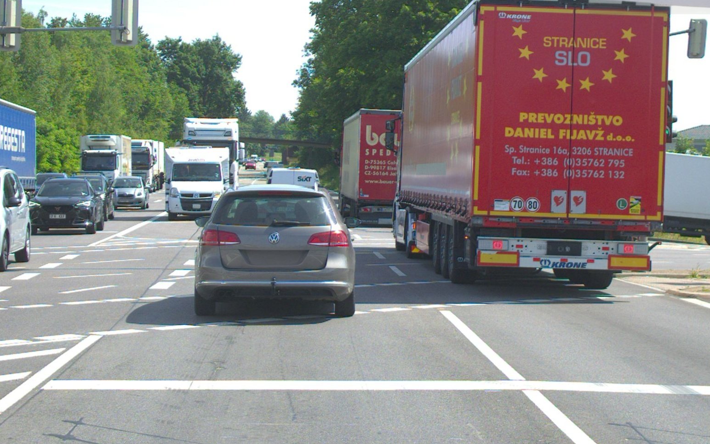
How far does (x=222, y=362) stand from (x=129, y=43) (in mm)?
25947

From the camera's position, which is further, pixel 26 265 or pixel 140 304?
pixel 26 265

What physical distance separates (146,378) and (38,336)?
3.43m

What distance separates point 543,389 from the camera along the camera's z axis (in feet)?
38.3

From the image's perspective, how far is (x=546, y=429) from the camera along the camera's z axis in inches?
379

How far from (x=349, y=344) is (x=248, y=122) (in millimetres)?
54160

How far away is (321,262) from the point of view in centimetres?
1612

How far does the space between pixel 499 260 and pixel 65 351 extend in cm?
826

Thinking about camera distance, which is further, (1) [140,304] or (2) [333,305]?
(1) [140,304]

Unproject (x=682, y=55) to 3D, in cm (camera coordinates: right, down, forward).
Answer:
(418, -211, 2015)

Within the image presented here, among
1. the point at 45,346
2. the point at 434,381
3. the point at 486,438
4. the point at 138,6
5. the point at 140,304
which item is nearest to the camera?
the point at 486,438

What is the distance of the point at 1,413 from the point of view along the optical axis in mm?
10219

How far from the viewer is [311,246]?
52.9 feet

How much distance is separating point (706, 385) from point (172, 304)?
8.46 meters

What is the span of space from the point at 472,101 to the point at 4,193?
30.4 feet

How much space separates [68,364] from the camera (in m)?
12.9

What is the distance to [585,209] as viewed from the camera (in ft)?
67.2

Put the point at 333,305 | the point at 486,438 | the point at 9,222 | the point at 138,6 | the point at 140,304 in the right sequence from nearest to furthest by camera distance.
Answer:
the point at 486,438 < the point at 333,305 < the point at 140,304 < the point at 9,222 < the point at 138,6

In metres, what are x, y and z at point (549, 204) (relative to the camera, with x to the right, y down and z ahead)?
(2.52, -0.23, 20.44)

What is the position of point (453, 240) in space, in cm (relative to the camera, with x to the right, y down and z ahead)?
(164, 31, 2631)

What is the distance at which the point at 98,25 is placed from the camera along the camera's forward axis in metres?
38.0

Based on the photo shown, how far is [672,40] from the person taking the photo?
20411mm

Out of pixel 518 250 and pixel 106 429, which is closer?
pixel 106 429
